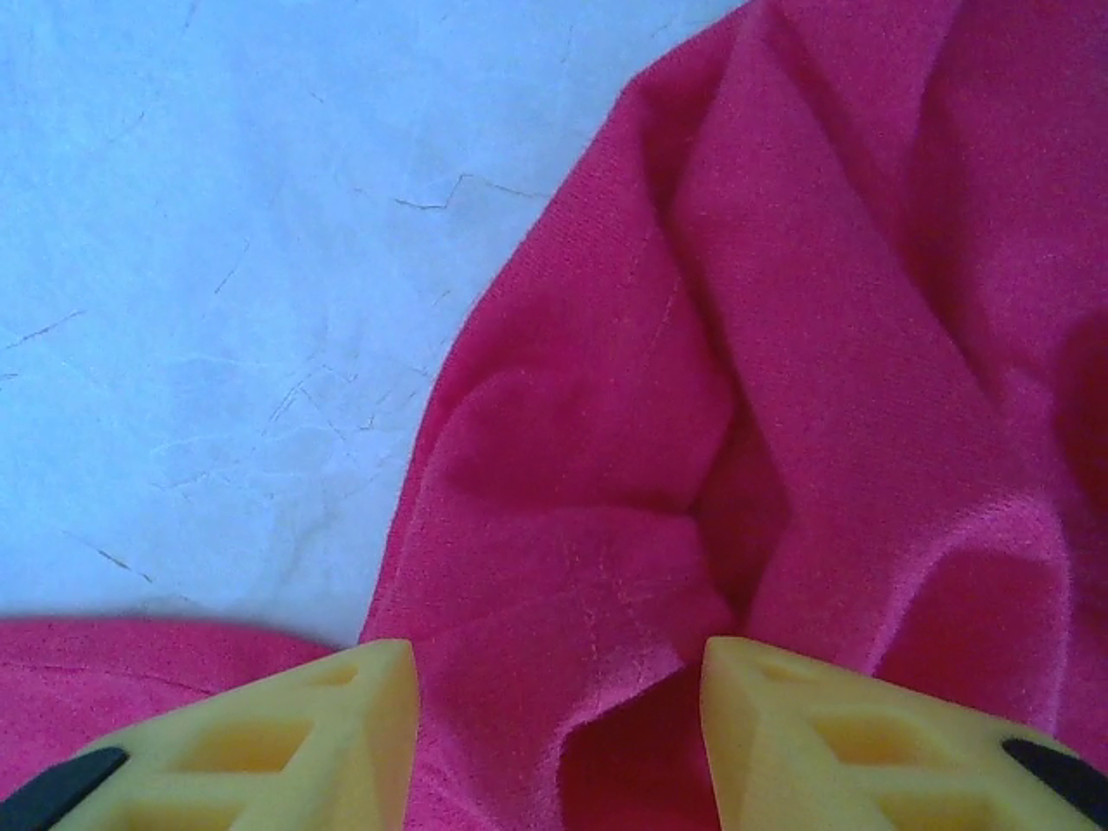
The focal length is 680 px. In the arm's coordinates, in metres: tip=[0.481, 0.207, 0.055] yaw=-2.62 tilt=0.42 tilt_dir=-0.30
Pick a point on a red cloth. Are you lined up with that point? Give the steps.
Red cloth: at (774, 390)
Going straight down, the gripper lands at: (579, 634)
Offset right in the image: about 0.027 m
Offset up in the image: about 0.037 m
Image right, in the arm's axes = (cos(yaw), sin(yaw)) = (cos(-2.62), sin(-2.62)) = (-0.867, -0.498)
Image up, in the arm's axes = (-sin(yaw), cos(yaw)) = (0.498, -0.867)
Move = offset right * image right + offset up * image up = 0.027 * (-0.867, -0.498) + 0.037 * (0.498, -0.867) = (-0.005, -0.046) m
Goal = tip + move = (0.481, 0.207) + (-0.005, -0.046) = (0.476, 0.161) m
Distance to move = sqrt((-0.005)^2 + (-0.046)^2) = 0.046 m
Lined up (within 0.02 m)? 0.046 >= 0.02, so no
